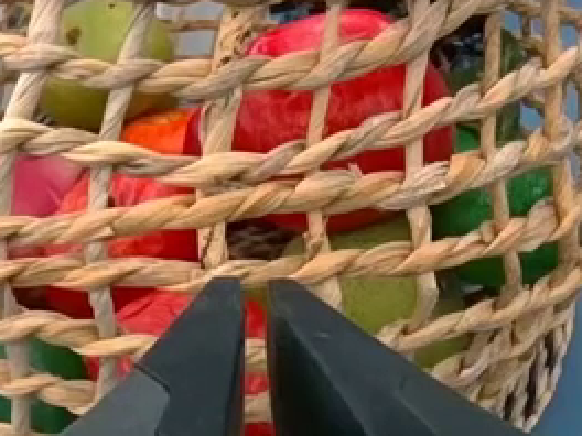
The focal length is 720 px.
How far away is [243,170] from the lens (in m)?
0.159

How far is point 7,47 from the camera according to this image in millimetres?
157

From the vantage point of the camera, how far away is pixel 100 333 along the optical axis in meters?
0.160

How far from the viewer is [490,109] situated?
17.6 centimetres

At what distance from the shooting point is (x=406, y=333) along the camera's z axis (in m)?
0.175

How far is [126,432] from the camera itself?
0.062 m

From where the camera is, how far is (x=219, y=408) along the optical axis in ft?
0.221

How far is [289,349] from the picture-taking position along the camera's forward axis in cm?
9.1
